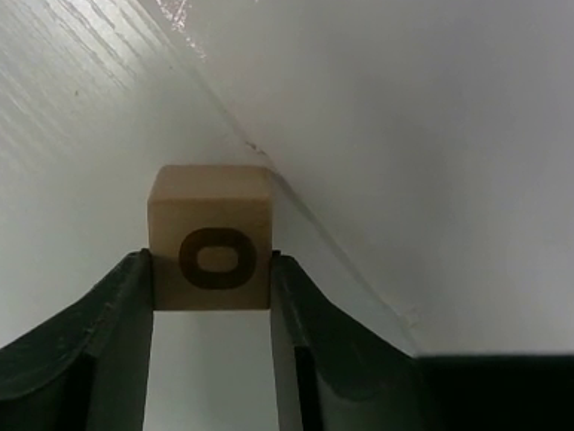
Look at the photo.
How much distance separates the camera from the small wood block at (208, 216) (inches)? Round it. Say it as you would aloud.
five inches
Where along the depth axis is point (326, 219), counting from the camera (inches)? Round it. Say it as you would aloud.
seven inches
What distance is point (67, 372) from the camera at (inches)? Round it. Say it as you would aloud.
three inches
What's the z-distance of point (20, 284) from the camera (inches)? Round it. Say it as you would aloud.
six inches
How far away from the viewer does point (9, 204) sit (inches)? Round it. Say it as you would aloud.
six inches
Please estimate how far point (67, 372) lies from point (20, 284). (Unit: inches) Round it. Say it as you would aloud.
four inches
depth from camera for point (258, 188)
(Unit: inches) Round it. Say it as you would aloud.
six inches
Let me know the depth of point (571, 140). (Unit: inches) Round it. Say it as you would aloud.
six inches
